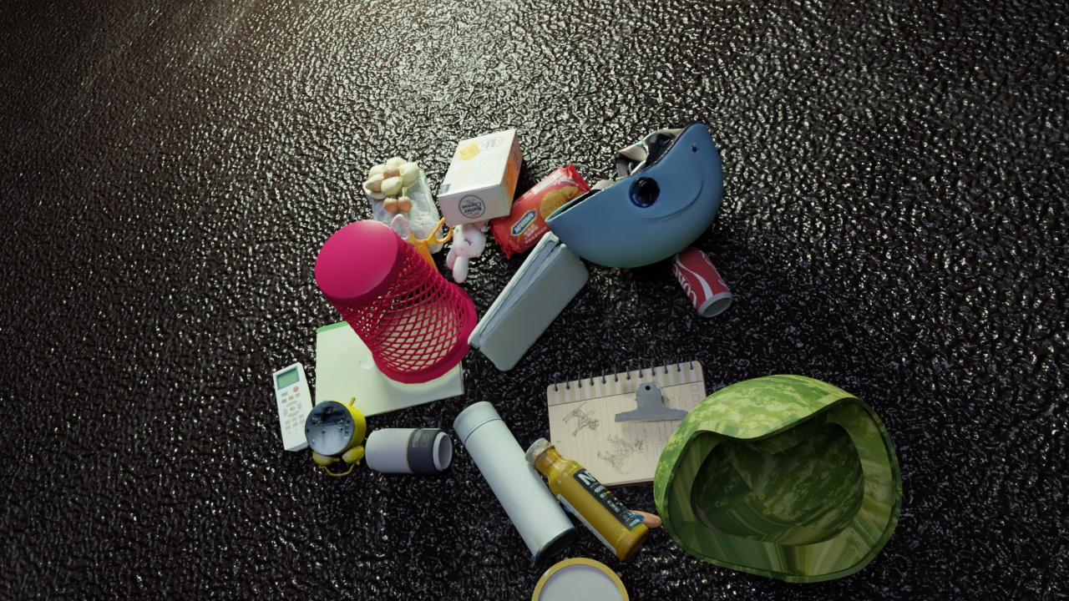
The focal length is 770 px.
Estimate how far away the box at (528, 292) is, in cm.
114.3
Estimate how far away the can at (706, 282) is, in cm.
109.7
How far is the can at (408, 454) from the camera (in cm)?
111.9
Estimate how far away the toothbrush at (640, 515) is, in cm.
101.5
